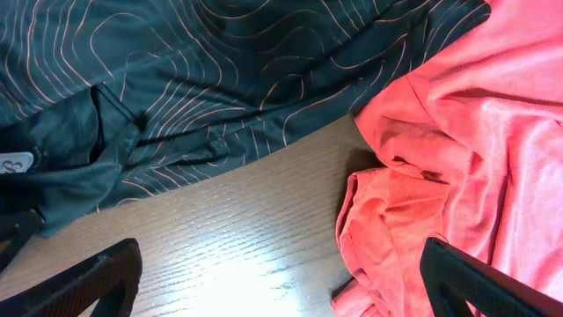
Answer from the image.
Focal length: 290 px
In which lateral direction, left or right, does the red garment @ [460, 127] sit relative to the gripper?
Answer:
right
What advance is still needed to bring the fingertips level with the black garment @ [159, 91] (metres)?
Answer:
0.187 metres
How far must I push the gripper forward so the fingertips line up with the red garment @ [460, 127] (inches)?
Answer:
6.8 inches
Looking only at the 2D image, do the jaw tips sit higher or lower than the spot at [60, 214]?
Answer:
lower
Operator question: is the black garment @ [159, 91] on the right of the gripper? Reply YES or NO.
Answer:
NO
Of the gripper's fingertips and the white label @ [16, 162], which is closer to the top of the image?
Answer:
the white label @ [16, 162]
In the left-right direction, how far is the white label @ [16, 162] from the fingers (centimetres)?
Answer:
23.5 centimetres left
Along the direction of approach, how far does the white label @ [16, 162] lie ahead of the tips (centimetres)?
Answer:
15.3 centimetres
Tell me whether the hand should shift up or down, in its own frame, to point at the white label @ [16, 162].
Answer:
down
